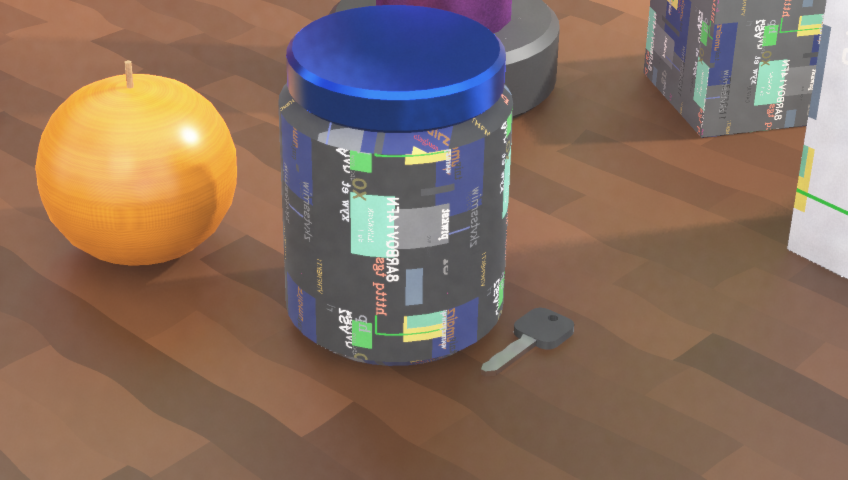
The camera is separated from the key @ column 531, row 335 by 56.9 centimetres.
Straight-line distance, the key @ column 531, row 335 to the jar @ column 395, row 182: 9.2 centimetres.
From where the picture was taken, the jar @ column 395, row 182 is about 51.2 centimetres away.
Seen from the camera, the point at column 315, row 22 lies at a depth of 54.6 centimetres.
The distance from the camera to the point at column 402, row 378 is 55.1 centimetres.
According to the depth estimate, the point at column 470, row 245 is 53.6 centimetres from the camera.
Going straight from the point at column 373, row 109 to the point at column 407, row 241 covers 4.9 centimetres.
